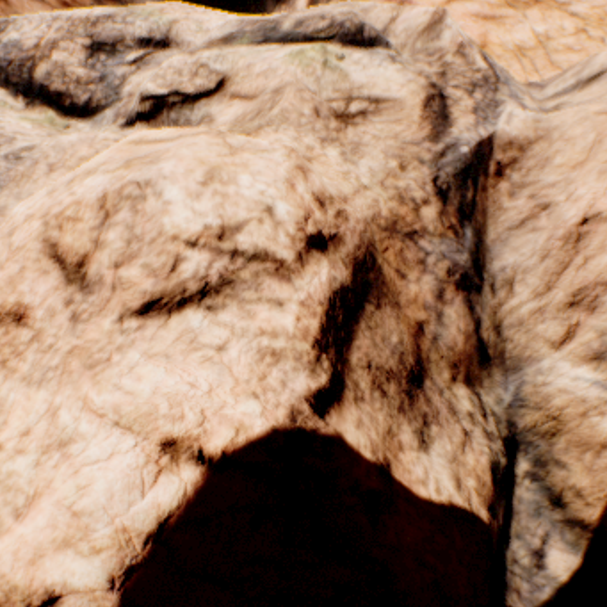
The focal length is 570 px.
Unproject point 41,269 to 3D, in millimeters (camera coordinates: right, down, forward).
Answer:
(-1399, -177, 2971)

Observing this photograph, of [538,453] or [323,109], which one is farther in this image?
[323,109]

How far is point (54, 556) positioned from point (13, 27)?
6190 millimetres

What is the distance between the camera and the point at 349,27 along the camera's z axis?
4.76 m

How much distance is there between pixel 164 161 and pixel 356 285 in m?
1.16

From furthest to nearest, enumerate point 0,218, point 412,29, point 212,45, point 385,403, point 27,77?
point 27,77 → point 212,45 → point 412,29 → point 0,218 → point 385,403

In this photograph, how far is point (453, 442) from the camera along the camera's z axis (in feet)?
10.1

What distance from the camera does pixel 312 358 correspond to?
2.45 metres

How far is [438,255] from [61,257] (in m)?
2.20

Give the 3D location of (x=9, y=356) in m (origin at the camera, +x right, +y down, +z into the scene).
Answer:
(-1.54, 0.28, 2.85)

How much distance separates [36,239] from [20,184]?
6.94ft

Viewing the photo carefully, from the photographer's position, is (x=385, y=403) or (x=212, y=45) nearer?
(x=385, y=403)

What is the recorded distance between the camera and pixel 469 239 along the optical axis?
3.78m

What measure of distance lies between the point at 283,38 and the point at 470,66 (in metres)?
1.54

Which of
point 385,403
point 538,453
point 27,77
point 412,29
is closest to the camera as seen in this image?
point 385,403

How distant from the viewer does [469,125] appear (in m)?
4.12

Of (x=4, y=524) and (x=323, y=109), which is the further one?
(x=323, y=109)

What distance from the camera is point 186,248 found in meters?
2.60

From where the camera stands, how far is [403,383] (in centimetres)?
300

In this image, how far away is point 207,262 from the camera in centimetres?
258

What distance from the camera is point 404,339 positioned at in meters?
3.21

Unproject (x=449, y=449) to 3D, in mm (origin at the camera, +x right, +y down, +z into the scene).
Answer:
(760, 773, 2995)

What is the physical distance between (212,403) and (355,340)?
34.8 inches
